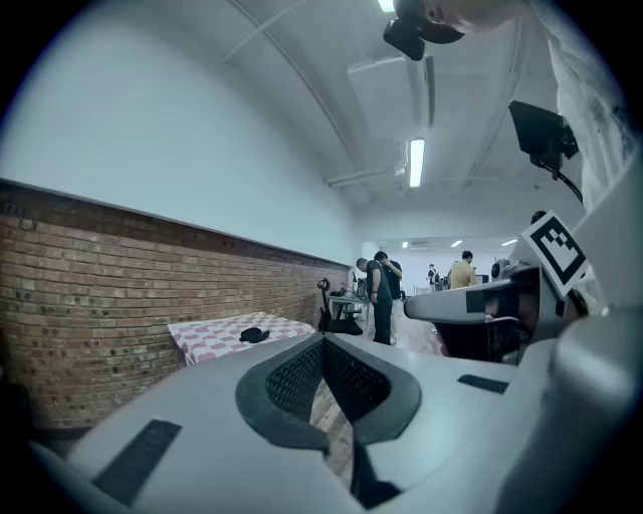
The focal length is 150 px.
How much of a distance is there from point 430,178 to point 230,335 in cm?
398.6

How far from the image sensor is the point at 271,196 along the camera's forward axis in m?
1.398

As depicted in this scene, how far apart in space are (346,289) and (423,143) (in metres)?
2.856

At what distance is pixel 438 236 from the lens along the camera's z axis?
2.895m

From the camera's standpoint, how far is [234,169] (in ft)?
3.329

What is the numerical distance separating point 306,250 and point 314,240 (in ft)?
0.843

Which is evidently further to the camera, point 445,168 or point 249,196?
point 445,168

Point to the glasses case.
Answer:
(253, 334)

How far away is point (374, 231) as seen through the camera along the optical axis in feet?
11.844

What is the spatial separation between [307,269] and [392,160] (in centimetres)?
249.0

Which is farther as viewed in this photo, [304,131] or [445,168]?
[445,168]

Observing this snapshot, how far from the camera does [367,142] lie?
6.745 ft

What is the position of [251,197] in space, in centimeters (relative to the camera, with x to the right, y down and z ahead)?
(-60.2, -52.6, 118.7)

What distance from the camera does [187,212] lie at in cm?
74.4

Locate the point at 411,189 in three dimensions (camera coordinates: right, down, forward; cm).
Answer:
(221.5, -170.8, 323.8)

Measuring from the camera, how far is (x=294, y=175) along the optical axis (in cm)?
170.7

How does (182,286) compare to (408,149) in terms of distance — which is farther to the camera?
(408,149)

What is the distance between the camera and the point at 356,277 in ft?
11.503
